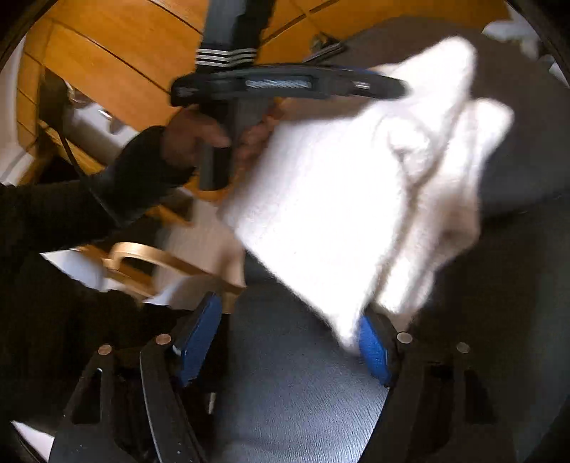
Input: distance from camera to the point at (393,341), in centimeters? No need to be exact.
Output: 8
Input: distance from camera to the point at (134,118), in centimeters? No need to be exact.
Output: 91
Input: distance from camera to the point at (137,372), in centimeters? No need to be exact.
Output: 6
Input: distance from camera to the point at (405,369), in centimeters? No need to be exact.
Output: 6
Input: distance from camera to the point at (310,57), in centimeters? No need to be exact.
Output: 49
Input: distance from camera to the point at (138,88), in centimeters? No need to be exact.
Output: 77
